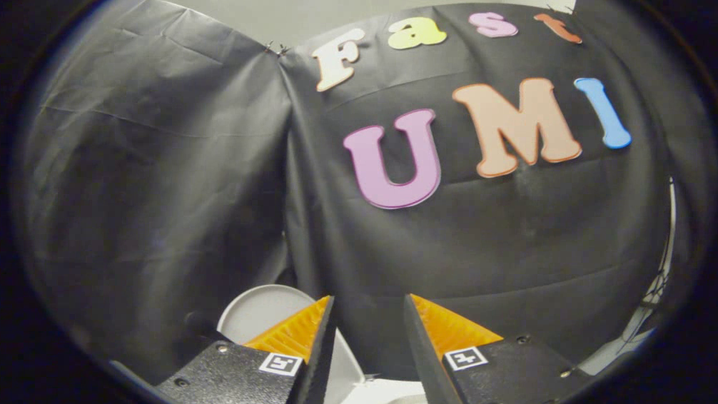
The extra depth of the spot at (263, 66) over the spot at (281, 213) is 14.6 cm.
From the spot at (263, 66) to the spot at (465, 190) it is 116.9 cm.
The distance between the camera and the spot at (503, 185) comes out to 55.5 cm.
The spot at (459, 36) has a depth from the camera of 64.3 cm.
